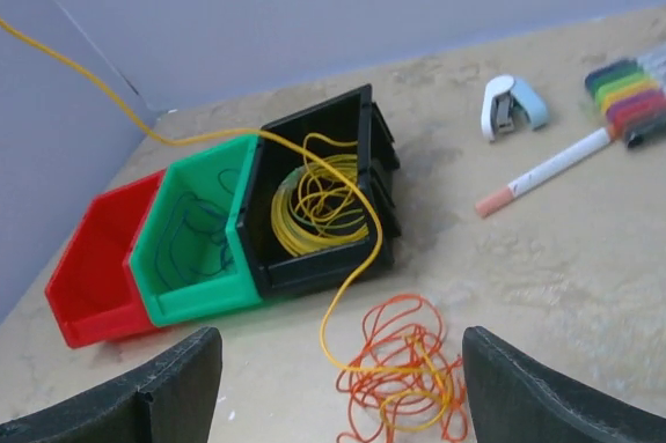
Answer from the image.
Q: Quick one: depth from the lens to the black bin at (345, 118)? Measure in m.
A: Depth: 0.481 m.
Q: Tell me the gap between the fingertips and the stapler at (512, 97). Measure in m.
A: 0.390 m.
